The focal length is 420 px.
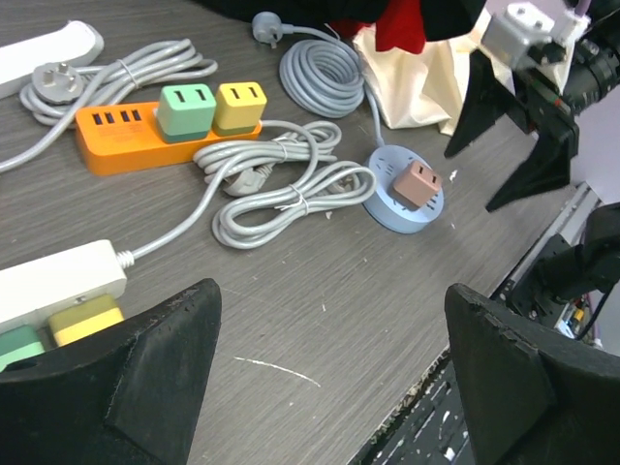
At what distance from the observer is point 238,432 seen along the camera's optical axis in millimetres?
322

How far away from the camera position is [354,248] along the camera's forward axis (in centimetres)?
44.9

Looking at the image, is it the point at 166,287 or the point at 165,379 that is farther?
the point at 166,287

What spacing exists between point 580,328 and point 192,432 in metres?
0.600

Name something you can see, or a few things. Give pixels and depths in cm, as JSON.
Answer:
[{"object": "white power strip", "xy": [19, 291], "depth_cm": 26.4}]

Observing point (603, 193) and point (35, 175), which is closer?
point (35, 175)

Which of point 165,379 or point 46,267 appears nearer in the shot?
point 165,379

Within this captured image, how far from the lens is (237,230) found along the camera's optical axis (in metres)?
0.365

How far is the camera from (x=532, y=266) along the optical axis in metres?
0.557

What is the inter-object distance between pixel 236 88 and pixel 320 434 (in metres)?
0.304

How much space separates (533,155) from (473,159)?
0.277 metres

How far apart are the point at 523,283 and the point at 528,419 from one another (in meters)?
0.513

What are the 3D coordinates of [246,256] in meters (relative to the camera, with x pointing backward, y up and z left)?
(-0.392, -0.022, 0.058)

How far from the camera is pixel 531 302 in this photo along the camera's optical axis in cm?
52.1

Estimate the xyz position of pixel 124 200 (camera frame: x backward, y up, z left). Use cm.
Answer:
(-36.7, 2.8, 15.7)

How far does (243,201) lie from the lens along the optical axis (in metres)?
0.390

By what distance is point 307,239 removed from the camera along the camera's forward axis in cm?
42.8

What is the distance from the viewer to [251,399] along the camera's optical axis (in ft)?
1.104
